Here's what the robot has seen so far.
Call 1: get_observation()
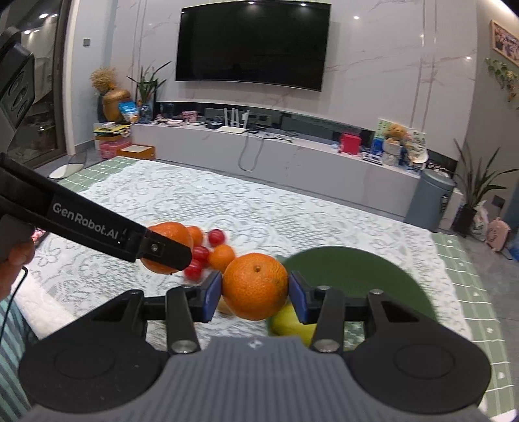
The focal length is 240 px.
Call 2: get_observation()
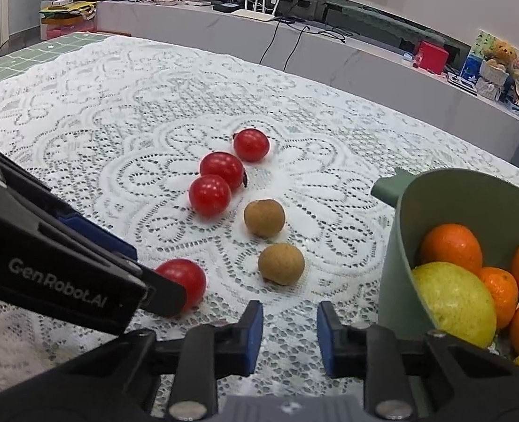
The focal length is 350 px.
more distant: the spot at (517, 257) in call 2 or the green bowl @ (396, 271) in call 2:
The spot at (517, 257) in call 2
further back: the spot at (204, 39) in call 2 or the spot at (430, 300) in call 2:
The spot at (204, 39) in call 2
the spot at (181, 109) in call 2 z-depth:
38.8 centimetres
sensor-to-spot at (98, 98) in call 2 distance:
38.6 centimetres
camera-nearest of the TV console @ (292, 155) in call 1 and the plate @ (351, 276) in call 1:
The plate
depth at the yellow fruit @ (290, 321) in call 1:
22.6 centimetres
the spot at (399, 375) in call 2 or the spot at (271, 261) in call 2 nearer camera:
The spot at (399, 375) in call 2
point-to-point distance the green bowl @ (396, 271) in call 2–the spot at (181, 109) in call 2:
32.4 centimetres
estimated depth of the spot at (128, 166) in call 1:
69.5 centimetres
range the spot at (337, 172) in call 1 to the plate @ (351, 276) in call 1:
137.5 centimetres
